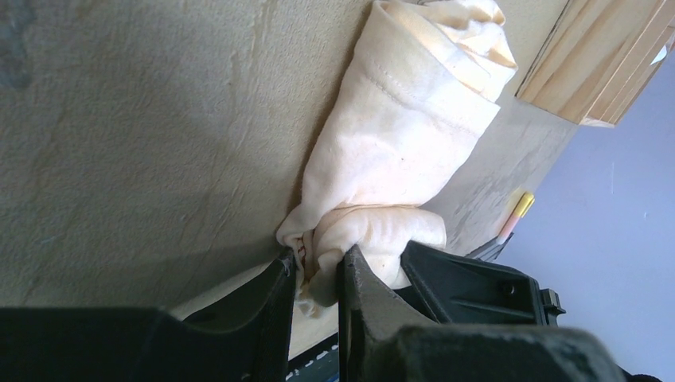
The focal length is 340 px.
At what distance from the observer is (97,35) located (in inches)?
2.55

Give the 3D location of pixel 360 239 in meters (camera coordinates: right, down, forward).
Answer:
(0.008, 0.019, 0.140)

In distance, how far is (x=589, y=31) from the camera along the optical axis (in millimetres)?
226

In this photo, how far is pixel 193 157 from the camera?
0.308ft

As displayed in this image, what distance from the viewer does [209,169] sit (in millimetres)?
100

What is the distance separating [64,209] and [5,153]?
1.7 cm

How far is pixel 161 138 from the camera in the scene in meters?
0.09

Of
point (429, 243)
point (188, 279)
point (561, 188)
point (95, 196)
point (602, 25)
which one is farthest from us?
point (561, 188)

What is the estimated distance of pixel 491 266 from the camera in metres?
0.19

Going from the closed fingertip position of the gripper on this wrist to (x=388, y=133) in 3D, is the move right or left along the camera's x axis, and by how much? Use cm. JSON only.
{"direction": "right", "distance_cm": 2.5}

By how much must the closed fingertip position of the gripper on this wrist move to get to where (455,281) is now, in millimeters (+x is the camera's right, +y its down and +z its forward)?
(67, 20, 29)

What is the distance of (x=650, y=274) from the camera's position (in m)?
0.59

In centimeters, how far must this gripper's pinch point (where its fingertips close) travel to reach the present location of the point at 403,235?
3.8

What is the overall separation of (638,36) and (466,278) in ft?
0.62

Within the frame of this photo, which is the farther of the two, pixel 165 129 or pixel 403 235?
pixel 403 235

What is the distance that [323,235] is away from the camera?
135 mm

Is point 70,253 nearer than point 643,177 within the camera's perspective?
Yes

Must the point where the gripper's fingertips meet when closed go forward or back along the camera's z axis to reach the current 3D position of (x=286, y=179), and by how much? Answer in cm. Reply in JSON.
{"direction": "back", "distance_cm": 2.1}

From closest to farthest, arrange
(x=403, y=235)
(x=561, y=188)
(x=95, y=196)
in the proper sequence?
(x=95, y=196) → (x=403, y=235) → (x=561, y=188)

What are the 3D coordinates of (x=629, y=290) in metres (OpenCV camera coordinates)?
(0.519, 0.175, 0.612)

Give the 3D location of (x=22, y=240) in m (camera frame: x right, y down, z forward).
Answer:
(-0.071, 0.010, 0.075)

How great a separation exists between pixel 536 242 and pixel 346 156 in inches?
28.37

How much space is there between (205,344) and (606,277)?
2.594ft

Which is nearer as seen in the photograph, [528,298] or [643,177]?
[528,298]

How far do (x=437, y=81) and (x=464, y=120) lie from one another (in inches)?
1.07

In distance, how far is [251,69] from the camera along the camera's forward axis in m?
0.09

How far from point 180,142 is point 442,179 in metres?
0.12
